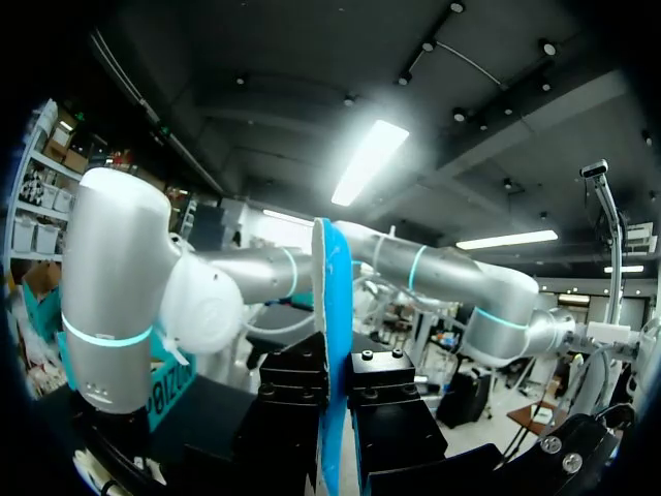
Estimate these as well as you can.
closer to viewer point <401, 82> vs point <326, 116>	Point <401, 82>
depth reading for point <410, 177>	2.82 m
larger camera distance point <360, 119> or point <171, 186>	Point <171, 186>
